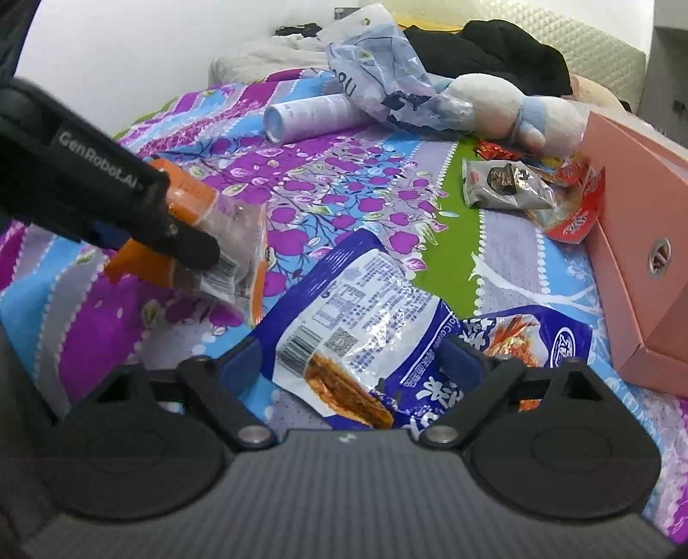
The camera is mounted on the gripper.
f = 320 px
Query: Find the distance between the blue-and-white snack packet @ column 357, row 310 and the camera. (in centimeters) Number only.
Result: 14.2
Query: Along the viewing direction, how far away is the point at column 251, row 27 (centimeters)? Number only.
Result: 131.0
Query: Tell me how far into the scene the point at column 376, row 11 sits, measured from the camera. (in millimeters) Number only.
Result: 439
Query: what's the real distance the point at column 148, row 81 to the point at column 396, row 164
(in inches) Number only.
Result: 45.5
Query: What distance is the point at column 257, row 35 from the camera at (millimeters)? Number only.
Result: 1383
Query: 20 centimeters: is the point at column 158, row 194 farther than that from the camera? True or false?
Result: False
